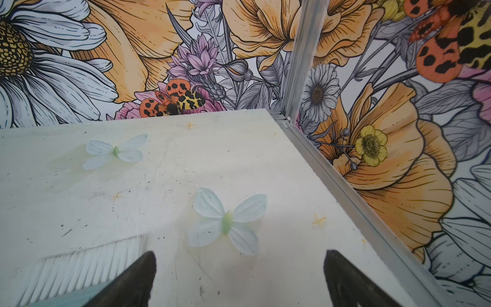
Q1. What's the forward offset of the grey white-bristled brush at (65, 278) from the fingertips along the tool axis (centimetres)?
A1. 4.4

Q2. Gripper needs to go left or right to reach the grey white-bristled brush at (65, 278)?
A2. left

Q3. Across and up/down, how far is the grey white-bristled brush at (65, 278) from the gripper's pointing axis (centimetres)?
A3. 17.3 left, then 8.5 down

